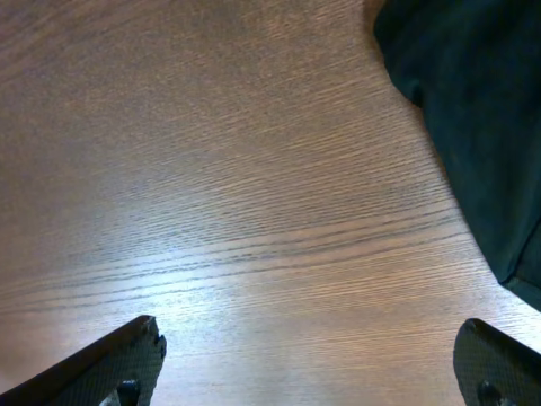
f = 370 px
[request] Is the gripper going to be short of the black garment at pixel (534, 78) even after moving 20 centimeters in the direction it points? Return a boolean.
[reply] false
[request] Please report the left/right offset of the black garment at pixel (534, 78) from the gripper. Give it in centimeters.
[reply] right 9.5 centimeters
